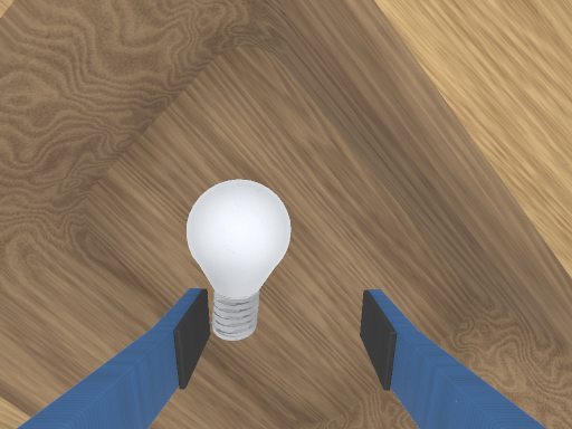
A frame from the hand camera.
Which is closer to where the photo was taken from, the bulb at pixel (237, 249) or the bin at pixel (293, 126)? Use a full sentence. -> Of the bulb at pixel (237, 249) and the bin at pixel (293, 126), nearest the camera position is the bulb.
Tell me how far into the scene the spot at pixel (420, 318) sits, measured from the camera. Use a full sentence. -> The camera depth at the spot at pixel (420, 318) is 16.3 cm.
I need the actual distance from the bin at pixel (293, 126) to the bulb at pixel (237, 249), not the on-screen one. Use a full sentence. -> The straight-line distance between the bin at pixel (293, 126) and the bulb at pixel (237, 249) is 8.4 cm.
